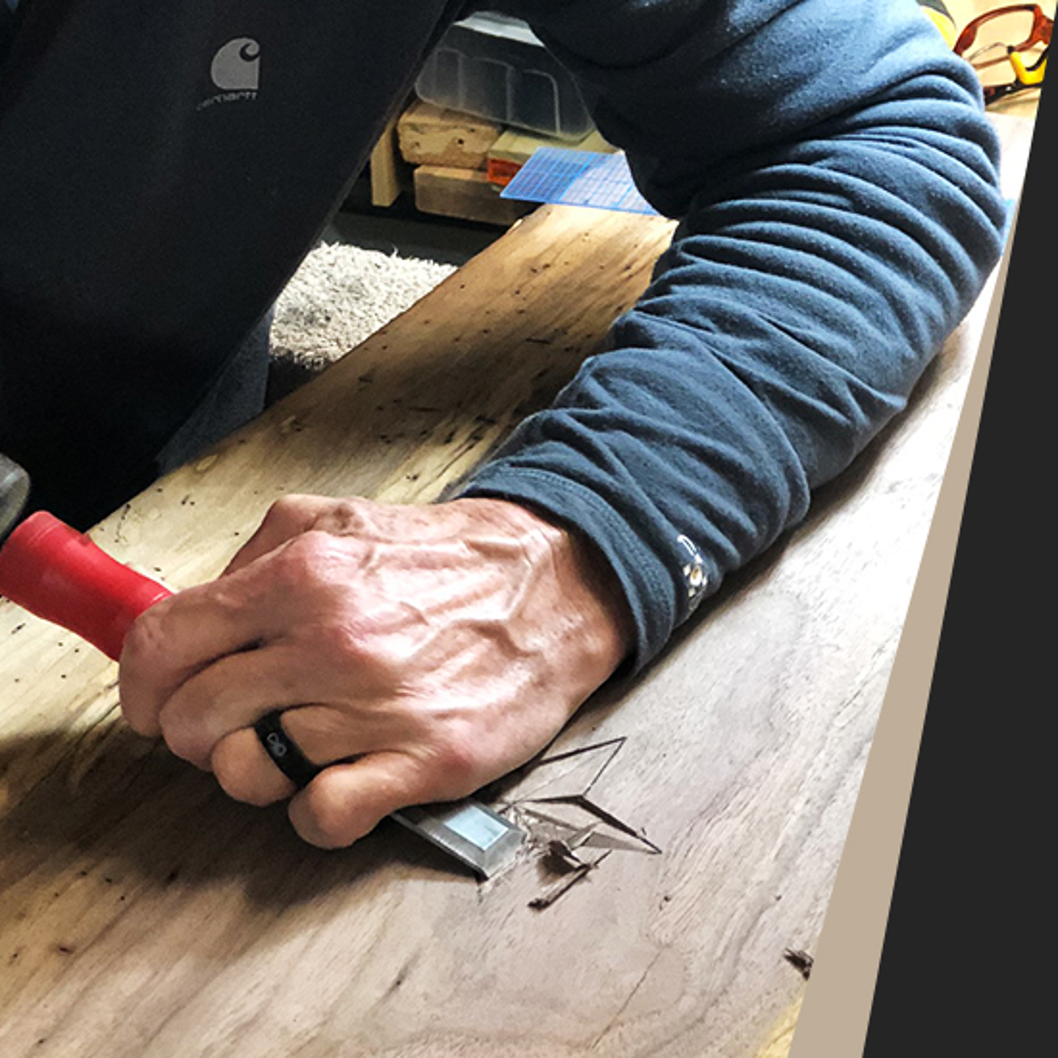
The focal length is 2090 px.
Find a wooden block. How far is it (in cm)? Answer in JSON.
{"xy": [464, 197], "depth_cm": 183.3}
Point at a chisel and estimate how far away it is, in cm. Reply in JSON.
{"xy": [125, 593], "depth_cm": 80.6}
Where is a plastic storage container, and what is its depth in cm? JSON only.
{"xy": [504, 77], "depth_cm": 172.7}
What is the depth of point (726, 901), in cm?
74.0
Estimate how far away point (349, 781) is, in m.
0.753
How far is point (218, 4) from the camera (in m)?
0.918
